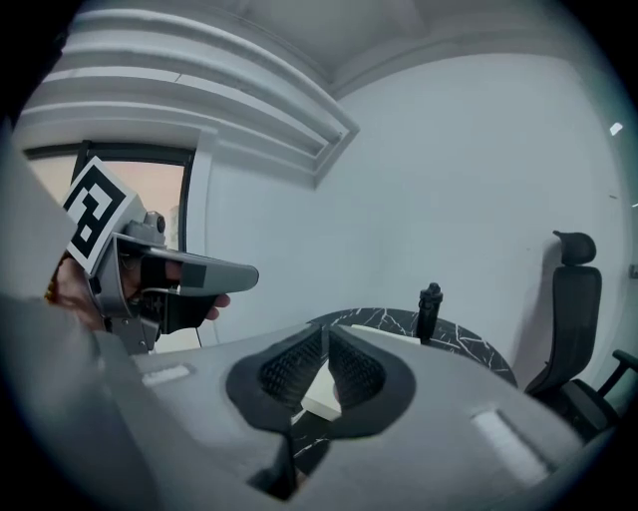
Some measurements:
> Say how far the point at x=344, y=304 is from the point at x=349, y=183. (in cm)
Straight line: 106.7 cm.
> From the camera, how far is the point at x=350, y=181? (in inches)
48.4 in or so.
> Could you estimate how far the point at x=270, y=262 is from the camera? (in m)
Maybe 1.216 m.
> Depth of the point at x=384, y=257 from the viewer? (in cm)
Estimated at 104.1 cm.
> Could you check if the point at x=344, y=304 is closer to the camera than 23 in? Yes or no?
no
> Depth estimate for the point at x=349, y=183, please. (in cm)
Close to 123.8 cm.
